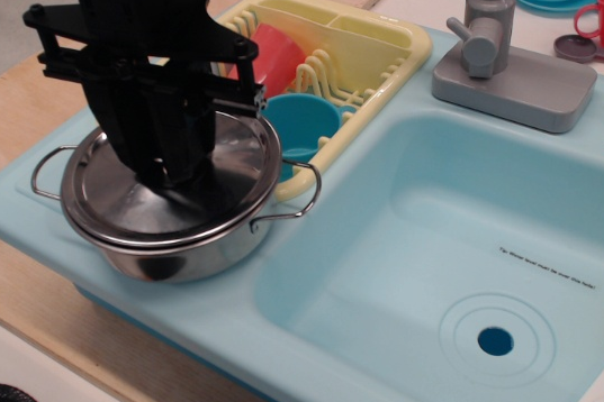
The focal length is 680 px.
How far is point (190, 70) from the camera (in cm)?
26.3
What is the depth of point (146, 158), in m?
0.306
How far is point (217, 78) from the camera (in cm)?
26.8
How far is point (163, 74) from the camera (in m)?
0.264
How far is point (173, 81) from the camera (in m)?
0.260
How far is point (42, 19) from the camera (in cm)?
27.0
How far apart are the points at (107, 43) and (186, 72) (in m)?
0.030
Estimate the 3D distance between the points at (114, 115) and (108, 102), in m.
0.006
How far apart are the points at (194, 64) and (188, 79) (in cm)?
0.6
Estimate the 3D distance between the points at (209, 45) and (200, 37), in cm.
0.8
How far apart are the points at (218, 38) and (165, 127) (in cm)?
4.3
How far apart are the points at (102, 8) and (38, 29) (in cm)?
4.9
